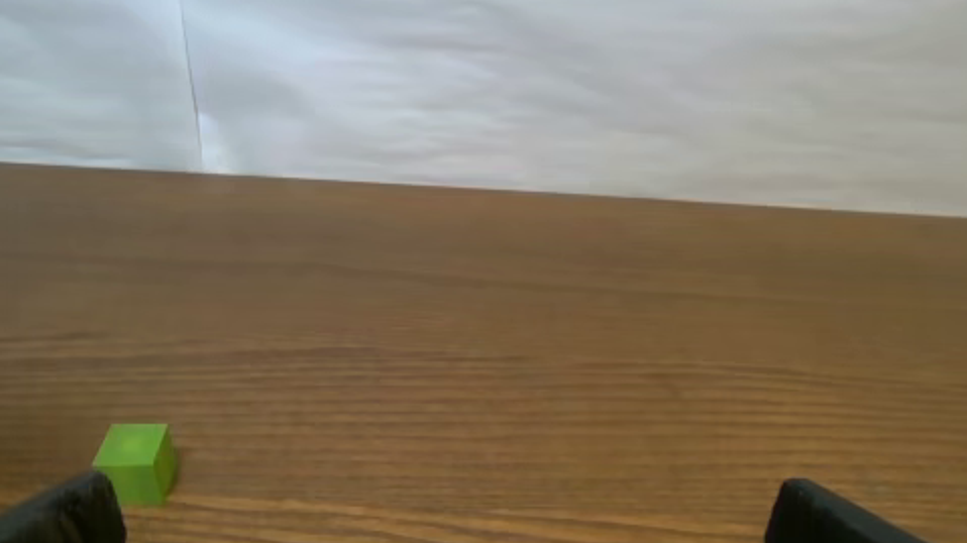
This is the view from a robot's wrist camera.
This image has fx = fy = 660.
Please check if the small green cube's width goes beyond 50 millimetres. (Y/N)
N
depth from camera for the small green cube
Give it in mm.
Looks like 294 millimetres.
